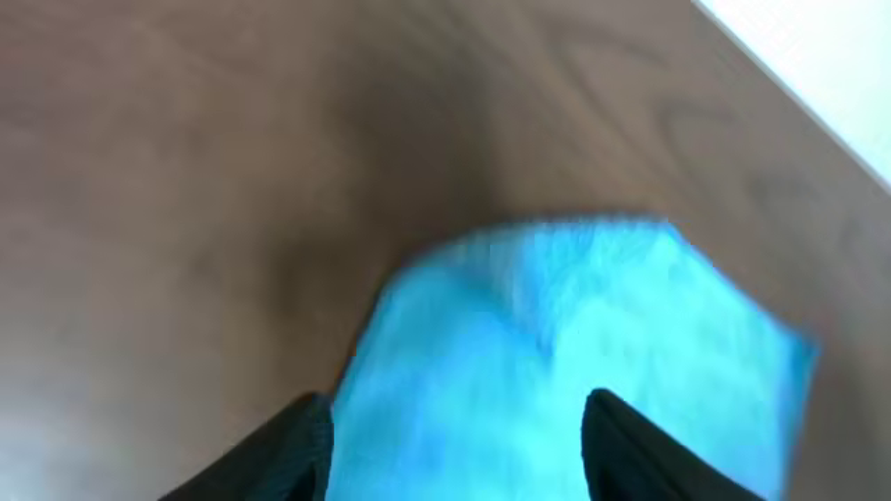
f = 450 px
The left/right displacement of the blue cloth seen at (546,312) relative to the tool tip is 4.7cm to the right.
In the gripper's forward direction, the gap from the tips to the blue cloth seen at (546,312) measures 11.2cm.
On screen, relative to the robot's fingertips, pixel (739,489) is lower.
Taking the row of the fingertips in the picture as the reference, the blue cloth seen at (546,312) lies above it.
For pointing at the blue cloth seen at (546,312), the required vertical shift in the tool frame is down.
